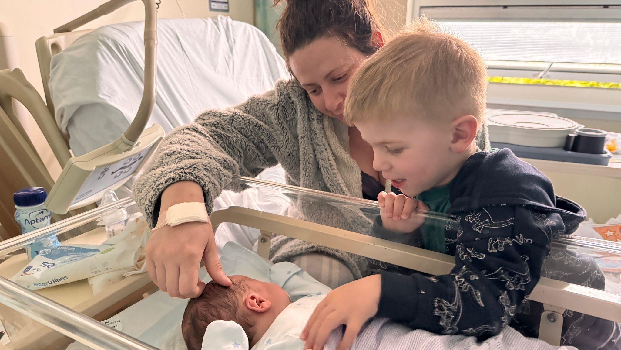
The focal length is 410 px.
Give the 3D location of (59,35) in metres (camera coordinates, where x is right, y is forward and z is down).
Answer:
(-0.85, 1.39, -0.47)

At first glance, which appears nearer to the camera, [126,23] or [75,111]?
[75,111]

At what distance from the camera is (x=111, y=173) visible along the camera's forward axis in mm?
984

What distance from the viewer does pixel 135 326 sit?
0.71m

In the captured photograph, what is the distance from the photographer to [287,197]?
0.96 metres

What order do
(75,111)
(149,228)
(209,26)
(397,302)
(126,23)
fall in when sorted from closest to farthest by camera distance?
(397,302) < (149,228) < (75,111) < (126,23) < (209,26)

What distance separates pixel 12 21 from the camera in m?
1.56

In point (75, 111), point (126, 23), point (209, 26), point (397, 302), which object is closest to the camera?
point (397, 302)

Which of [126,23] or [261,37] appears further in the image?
[261,37]

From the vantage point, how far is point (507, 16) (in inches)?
92.7

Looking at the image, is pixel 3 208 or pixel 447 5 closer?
pixel 3 208

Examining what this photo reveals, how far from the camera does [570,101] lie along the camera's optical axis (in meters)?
2.33

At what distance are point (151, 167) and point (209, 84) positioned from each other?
113 centimetres

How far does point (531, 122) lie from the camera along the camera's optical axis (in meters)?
1.80

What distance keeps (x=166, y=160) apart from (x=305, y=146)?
381mm

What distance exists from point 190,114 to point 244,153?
0.80 metres

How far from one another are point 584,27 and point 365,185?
6.69ft

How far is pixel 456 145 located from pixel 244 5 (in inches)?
89.7

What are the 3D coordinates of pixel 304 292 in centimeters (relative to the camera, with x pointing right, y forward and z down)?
(-1, 86, 25)

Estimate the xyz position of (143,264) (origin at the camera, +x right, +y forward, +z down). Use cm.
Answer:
(-35, 86, 19)

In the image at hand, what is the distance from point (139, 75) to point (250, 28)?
982 millimetres

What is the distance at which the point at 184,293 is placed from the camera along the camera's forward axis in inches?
27.7

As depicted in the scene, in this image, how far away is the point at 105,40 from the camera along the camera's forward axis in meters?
1.47
